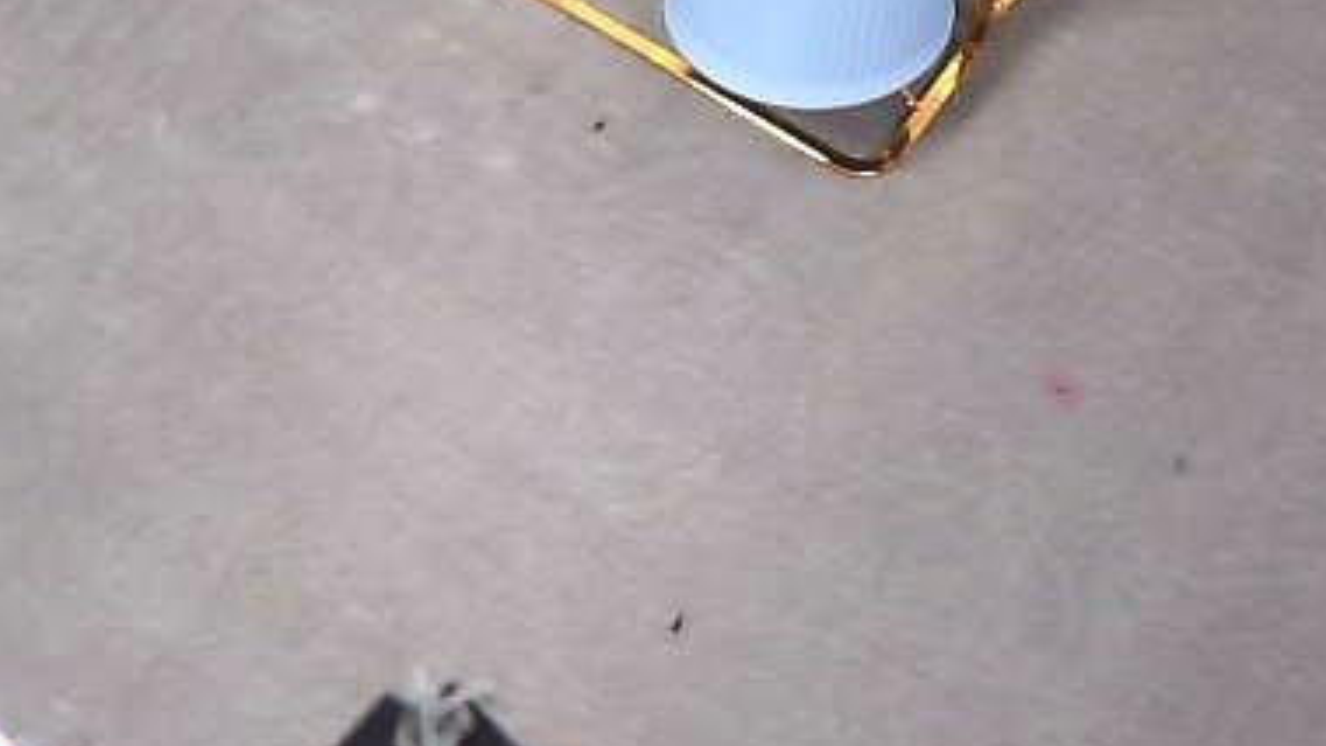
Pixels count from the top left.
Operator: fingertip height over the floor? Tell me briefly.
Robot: The tool tip's height over the floor is 27.4cm.
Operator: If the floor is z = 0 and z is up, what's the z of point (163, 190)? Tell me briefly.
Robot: Measured up from the floor, point (163, 190) is at 0.0cm.
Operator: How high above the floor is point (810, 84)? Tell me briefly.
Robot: Point (810, 84) is 5.0cm above the floor.
